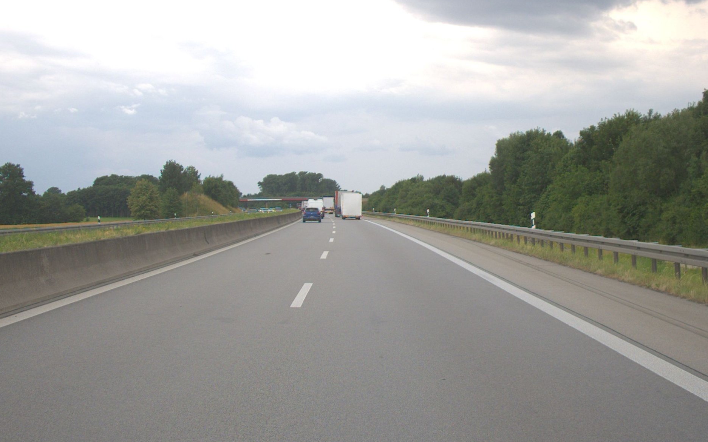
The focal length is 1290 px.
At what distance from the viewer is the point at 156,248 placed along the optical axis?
102ft

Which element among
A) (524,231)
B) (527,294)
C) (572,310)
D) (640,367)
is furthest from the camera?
(524,231)

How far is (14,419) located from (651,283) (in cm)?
1746

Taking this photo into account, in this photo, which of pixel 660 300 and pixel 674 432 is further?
pixel 660 300

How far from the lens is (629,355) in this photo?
42.9 feet

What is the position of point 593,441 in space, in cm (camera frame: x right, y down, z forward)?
(154, 141, 835)

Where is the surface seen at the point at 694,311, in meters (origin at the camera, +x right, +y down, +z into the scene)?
(4.85, 1.29, 18.45)

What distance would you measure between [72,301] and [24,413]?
33.6 ft

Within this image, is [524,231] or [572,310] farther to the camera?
[524,231]

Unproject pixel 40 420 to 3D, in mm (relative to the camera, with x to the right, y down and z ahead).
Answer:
(-2190, 1387, 9050)

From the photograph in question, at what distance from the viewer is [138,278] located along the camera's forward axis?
25.7 meters

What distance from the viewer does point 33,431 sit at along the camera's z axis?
338 inches

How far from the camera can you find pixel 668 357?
12.9 m

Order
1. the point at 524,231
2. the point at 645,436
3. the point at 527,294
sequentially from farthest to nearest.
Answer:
the point at 524,231
the point at 527,294
the point at 645,436

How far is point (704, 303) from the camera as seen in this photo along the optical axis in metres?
20.1

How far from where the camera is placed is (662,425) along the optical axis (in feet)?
29.5

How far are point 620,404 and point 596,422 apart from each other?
79 centimetres

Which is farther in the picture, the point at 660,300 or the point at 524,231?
the point at 524,231

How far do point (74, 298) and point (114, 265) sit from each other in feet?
17.5

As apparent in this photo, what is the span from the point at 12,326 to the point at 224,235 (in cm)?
3038

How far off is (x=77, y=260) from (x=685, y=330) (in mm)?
11331

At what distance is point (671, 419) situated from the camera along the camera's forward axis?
921cm

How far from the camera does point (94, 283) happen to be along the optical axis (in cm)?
2307
